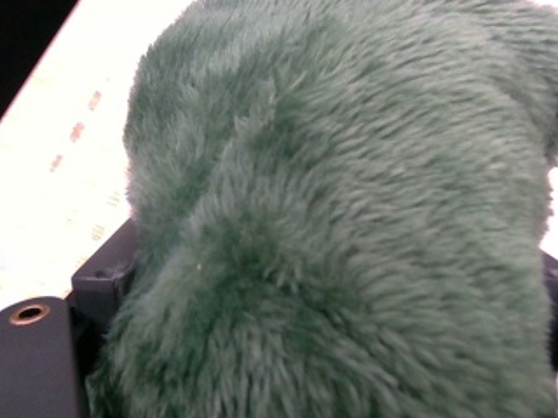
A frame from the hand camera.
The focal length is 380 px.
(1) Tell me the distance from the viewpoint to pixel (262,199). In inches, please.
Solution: 2.4 inches.
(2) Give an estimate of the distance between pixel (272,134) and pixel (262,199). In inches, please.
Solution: 0.4 inches.
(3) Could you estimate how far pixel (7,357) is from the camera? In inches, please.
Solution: 2.5 inches.
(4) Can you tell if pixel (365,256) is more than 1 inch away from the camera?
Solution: Yes.
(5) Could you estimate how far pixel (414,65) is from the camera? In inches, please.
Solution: 2.4 inches.
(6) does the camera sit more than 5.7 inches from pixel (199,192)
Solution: No.
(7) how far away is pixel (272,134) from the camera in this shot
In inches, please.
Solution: 2.5 inches.
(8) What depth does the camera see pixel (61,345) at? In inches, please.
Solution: 2.7 inches.
